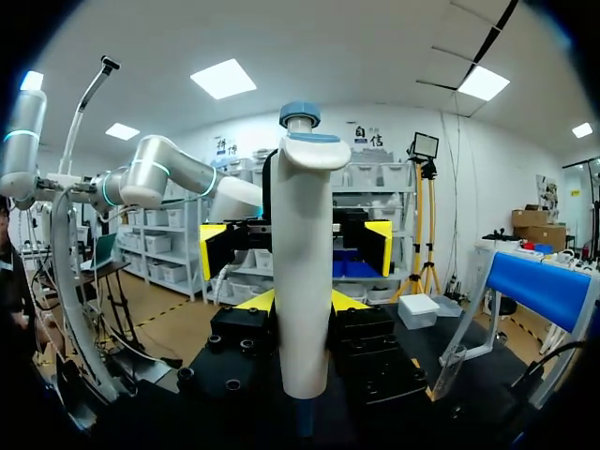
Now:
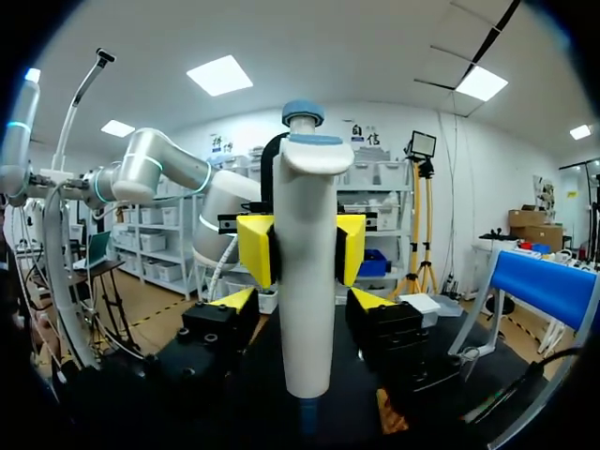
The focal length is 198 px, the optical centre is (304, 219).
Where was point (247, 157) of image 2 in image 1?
[252, 160]
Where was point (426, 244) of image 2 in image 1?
[429, 245]
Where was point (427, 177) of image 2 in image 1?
[430, 178]
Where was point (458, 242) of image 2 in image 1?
[462, 243]
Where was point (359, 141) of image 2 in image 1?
[362, 142]
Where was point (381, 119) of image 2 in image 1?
[384, 121]
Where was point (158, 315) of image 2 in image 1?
[163, 315]
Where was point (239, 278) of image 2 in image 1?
[243, 279]
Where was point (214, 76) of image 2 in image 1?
[217, 79]
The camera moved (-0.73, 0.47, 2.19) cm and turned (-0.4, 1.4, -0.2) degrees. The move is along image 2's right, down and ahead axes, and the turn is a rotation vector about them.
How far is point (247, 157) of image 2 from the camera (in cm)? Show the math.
Match in image 1: (252, 160)
Lens distortion: small
With the camera's turn undone = (252, 160) rotated by (0.4, -1.4, 0.2) degrees = (247, 158)
Shift in y = 158 - 157 = 1 px, too small to triangulate
Estimated depth ~ 203.3 cm
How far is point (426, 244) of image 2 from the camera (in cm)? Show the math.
Match in image 1: (429, 245)
Lens distortion: too large to triangulate
Estimated depth ~ 174.6 cm
